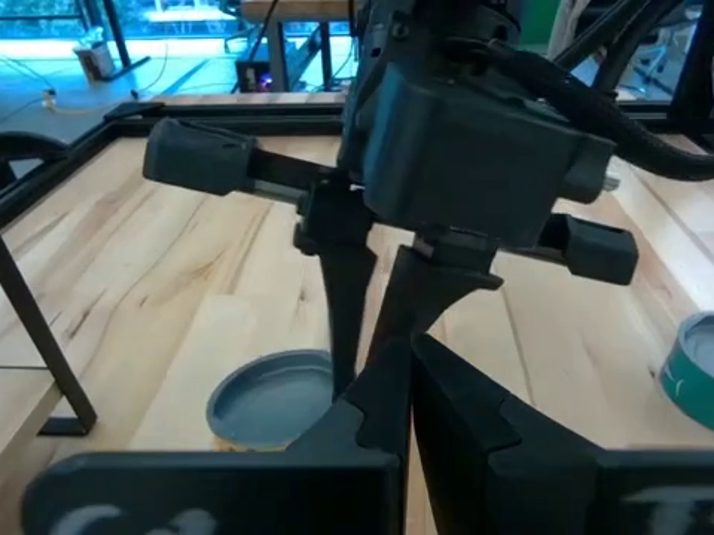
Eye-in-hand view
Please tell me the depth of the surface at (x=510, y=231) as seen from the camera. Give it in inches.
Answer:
5.2 in
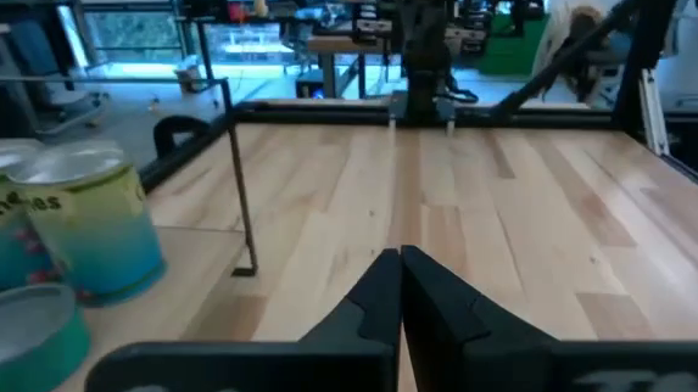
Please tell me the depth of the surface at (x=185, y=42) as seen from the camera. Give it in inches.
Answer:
161.1 in
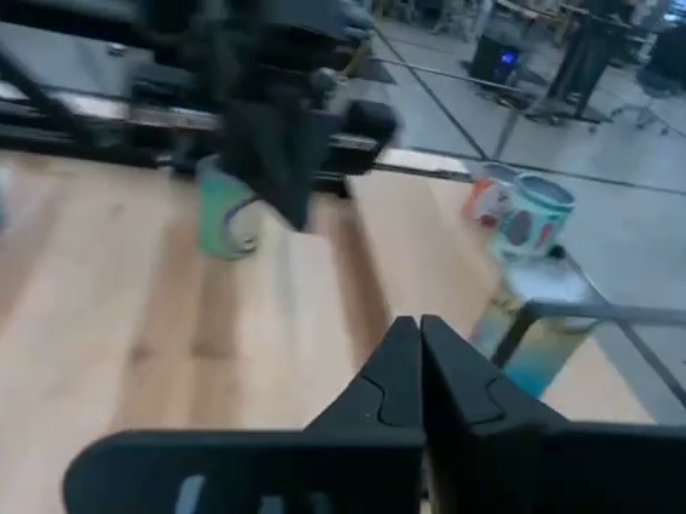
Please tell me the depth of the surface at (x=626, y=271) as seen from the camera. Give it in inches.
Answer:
95.7 in
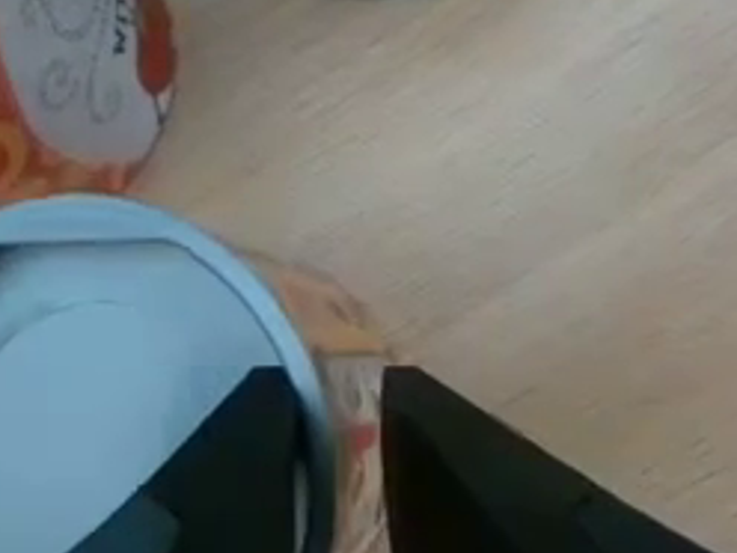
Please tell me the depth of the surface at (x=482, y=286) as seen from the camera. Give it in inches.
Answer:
6.2 in
